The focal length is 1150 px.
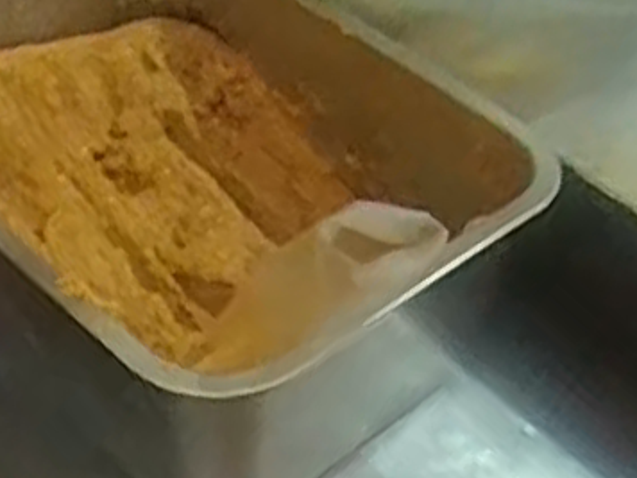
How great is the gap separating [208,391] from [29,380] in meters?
0.179

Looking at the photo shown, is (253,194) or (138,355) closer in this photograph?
(138,355)

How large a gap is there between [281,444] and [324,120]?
226mm

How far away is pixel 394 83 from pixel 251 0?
11.8 cm

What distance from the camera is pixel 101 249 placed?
2.053 ft

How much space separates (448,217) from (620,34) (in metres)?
0.277

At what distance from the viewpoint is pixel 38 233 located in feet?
2.016

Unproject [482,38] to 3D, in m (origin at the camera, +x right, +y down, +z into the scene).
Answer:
(0.119, -0.144, 0.847)

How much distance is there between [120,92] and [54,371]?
0.194 m

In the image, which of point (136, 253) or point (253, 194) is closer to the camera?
point (136, 253)

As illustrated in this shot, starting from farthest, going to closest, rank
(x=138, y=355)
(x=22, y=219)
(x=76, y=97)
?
(x=76, y=97) → (x=22, y=219) → (x=138, y=355)

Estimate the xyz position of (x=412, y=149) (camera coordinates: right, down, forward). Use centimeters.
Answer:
(5.4, -5.1, 66.7)

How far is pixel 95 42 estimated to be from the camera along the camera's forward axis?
0.719 m

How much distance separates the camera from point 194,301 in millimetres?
644

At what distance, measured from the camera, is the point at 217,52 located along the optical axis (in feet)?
2.450

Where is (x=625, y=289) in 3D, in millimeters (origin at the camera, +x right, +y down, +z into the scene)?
(177, 29, 658)

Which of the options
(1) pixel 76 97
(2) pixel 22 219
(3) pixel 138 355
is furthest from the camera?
(1) pixel 76 97

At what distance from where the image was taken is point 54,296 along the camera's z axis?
1.625 ft

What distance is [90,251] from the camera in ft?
2.038

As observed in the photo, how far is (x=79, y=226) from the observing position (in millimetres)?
624

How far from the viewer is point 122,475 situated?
60.1cm

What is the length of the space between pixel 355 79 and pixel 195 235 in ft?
0.422

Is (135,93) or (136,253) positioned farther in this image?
(135,93)
